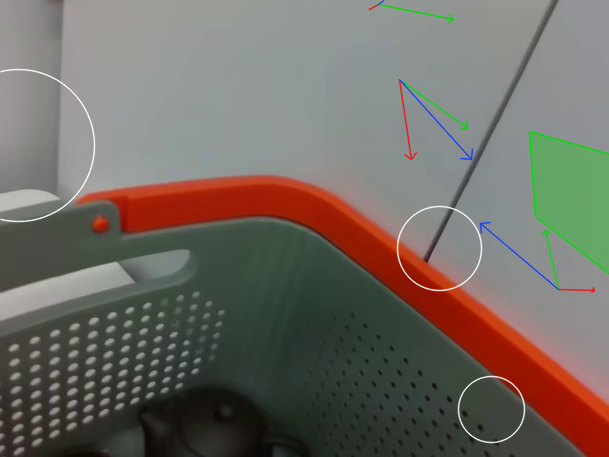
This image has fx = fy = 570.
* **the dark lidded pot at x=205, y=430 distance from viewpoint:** 0.348 metres
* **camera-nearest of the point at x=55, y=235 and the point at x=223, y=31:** the point at x=55, y=235
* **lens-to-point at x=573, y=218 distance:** 0.251 metres
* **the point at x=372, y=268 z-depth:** 0.322 metres
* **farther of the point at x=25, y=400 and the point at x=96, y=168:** the point at x=96, y=168
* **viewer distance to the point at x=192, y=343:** 0.375 metres
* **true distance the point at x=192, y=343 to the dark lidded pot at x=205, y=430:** 0.055 metres
